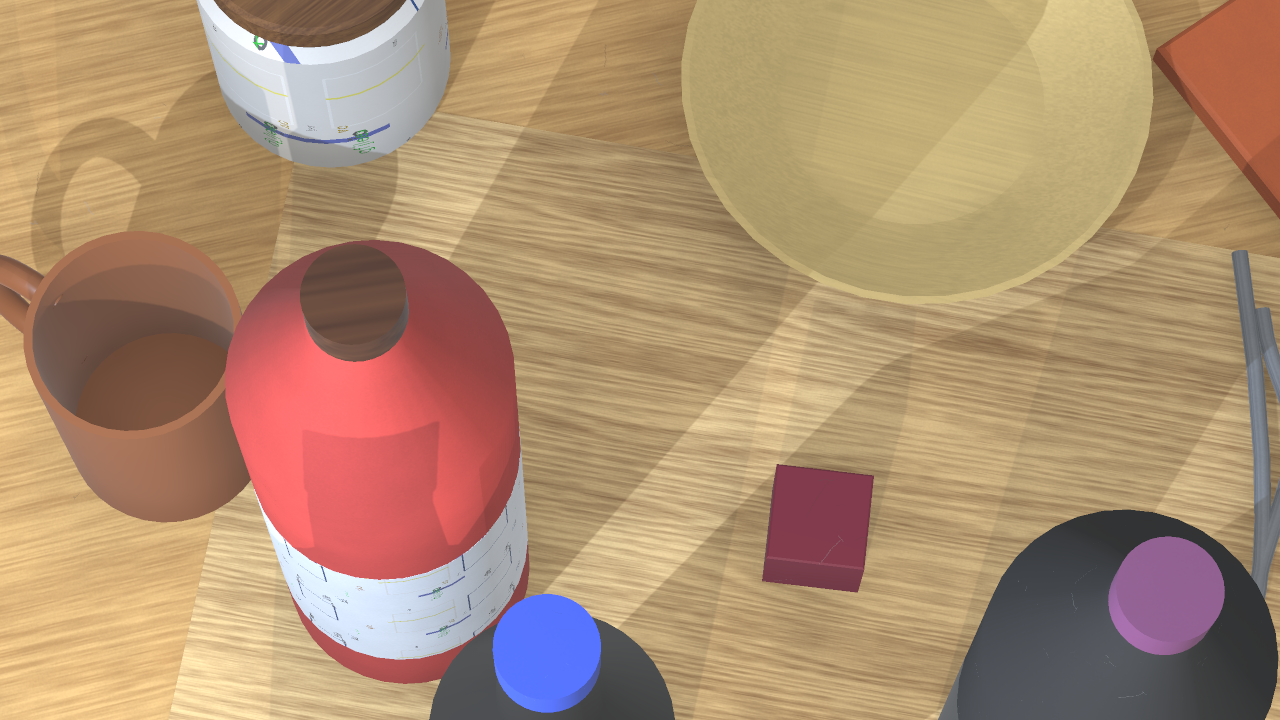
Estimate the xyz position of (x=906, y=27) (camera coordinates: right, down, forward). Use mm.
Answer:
(102, -127, 1369)

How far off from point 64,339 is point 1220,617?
1.492 ft

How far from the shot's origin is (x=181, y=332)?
1328 mm

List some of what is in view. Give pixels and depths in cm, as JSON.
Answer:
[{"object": "mug", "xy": [135, 369], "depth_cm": 132.5}]

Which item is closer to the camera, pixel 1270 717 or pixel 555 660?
pixel 555 660

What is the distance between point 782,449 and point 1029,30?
0.627ft

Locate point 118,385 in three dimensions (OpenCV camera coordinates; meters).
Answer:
(-0.193, 0.009, 1.323)

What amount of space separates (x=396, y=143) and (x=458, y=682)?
1.036 feet

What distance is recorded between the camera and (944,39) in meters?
1.368

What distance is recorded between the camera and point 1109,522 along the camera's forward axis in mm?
1061

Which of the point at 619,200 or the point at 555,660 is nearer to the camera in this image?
the point at 555,660

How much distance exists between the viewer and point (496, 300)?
4.392 ft

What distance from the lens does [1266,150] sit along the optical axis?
1344mm

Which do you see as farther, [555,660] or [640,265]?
[640,265]

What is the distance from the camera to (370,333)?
1.008 metres

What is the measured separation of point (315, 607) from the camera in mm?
1223

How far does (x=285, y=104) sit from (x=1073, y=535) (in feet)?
1.228

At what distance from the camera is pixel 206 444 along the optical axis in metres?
1.241
